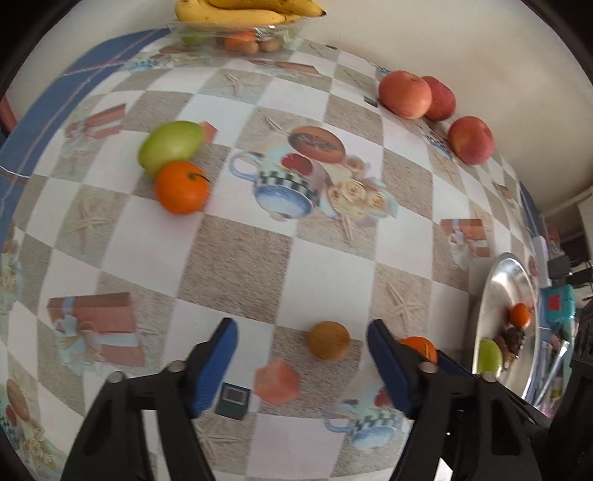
depth from camera for the spot at (360, 374) Answer: About 5.7 in
depth from camera for the spot at (144, 290) Answer: About 4.8 in
depth from camera for the spot at (275, 426) Answer: About 4.7 in
depth from camera for the spot at (210, 178) Answer: About 5.9 in
depth from camera for the spot at (270, 216) Answer: About 6.1 in
depth from camera for the spot at (297, 375) Answer: About 5.2 in
